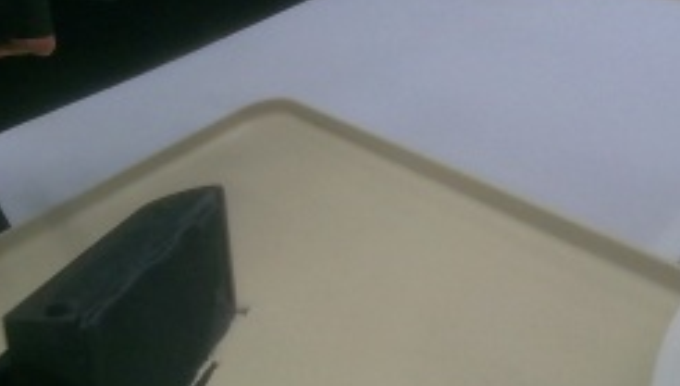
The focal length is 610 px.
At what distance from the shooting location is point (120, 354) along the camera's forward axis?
0.068 meters

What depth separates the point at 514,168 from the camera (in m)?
0.352

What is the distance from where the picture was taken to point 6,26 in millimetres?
277

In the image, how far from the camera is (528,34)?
0.488 metres

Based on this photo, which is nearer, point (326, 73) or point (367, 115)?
point (367, 115)

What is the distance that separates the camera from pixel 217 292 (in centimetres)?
8.9

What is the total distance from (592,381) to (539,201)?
0.119 m

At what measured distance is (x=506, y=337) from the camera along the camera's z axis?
10.08 inches

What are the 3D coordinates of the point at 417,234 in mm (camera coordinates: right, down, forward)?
(43, 22, 324)

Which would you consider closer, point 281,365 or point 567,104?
point 281,365

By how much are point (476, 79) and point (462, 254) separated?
0.631 ft

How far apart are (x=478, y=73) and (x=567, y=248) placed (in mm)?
209

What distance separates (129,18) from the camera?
88.9cm

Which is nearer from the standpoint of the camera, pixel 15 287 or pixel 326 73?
pixel 15 287

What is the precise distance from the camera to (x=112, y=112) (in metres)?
0.553

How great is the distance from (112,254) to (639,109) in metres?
0.370

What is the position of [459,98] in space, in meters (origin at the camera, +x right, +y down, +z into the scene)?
(0.088, -0.069, 0.433)

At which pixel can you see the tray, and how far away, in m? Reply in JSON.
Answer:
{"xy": [398, 267], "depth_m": 0.308}
